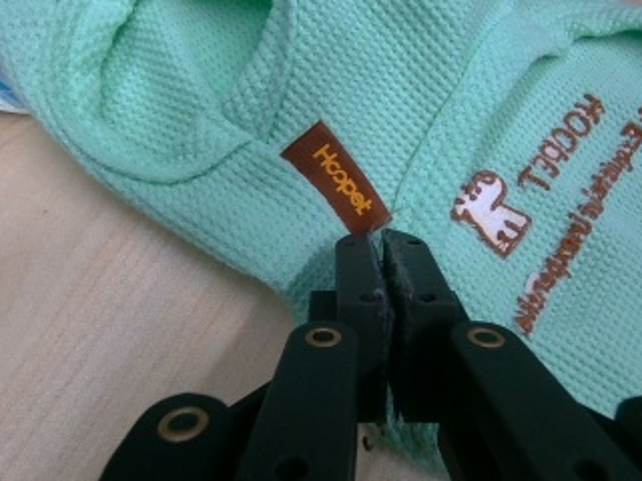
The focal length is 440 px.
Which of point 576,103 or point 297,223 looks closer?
point 297,223

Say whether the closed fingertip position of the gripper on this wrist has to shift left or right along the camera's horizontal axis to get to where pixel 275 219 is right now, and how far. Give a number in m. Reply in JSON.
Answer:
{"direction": "left", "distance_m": 0.024}

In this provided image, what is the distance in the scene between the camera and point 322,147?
9.9 centimetres

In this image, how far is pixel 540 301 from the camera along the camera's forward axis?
100mm

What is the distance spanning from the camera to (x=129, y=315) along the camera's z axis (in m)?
0.104

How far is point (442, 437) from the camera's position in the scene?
0.239 ft

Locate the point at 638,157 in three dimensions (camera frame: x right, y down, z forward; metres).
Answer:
(0.093, -0.024, 0.123)

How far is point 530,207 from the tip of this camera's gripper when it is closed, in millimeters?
44

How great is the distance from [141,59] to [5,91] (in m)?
0.046

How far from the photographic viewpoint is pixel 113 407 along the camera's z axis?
97mm

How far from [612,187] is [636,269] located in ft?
0.080

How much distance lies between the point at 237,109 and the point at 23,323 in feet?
0.227

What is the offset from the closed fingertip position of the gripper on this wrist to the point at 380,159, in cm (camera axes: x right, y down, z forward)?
(-0.1, -2.5, -1.2)

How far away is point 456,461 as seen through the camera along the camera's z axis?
68 millimetres

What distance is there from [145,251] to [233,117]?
1.50 inches

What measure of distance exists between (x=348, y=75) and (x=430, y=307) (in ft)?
0.193

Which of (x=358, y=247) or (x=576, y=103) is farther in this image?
(x=576, y=103)

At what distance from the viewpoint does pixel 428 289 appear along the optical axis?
76 millimetres

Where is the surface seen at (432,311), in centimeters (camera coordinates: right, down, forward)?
(1.9, 1.2, 7.3)

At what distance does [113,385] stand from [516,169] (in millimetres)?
111

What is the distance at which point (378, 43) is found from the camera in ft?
0.337

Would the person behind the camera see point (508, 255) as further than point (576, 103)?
No

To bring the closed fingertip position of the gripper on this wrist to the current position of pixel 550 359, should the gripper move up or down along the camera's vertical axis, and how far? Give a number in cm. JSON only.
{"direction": "down", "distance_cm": 2.0}

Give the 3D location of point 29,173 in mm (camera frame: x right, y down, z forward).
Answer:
(-74, -17, 113)

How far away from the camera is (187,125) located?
98 mm
